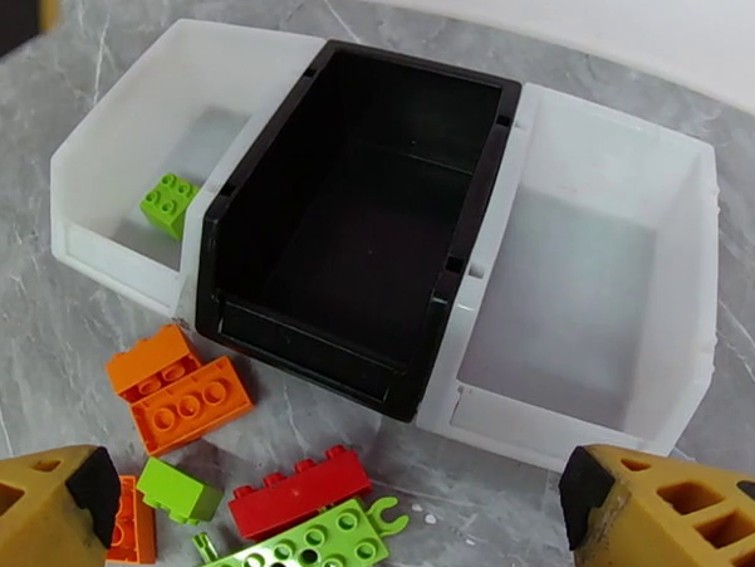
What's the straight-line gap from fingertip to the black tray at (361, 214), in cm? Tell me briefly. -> The black tray is 24.3 cm away.
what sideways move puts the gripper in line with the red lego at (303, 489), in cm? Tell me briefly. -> For the red lego at (303, 489): 1.7 cm left.
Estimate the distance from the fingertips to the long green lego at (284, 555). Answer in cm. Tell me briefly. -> Roughly 14.6 cm.
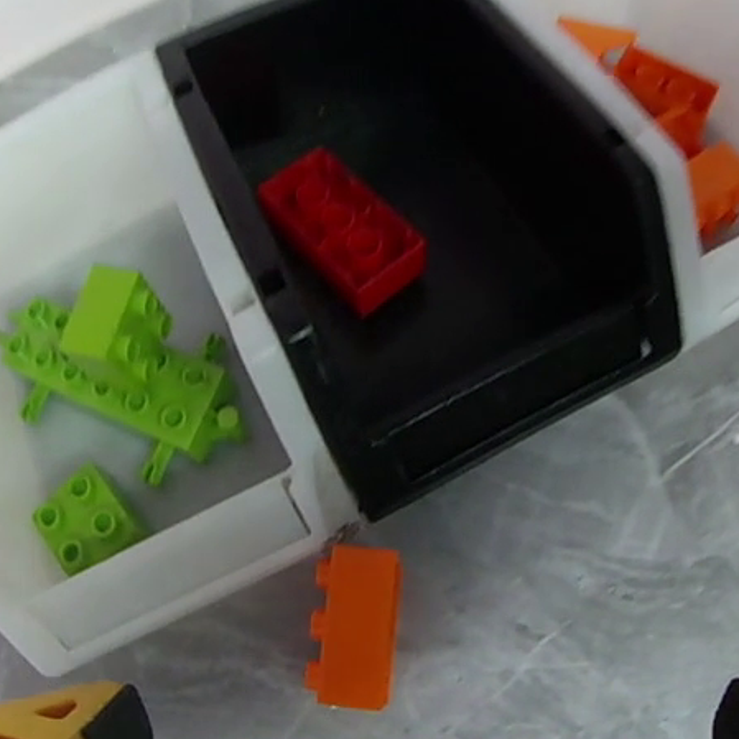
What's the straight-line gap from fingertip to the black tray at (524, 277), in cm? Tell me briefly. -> The black tray is 20.0 cm away.
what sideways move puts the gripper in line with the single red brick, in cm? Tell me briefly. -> For the single red brick: 3.7 cm left.
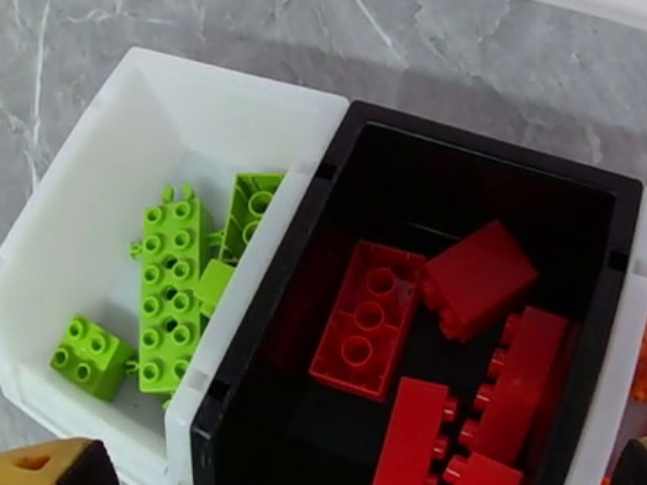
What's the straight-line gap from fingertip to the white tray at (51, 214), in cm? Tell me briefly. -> The white tray at (51, 214) is 21.6 cm away.
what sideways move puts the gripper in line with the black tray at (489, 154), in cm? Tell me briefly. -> For the black tray at (489, 154): 4.6 cm right.
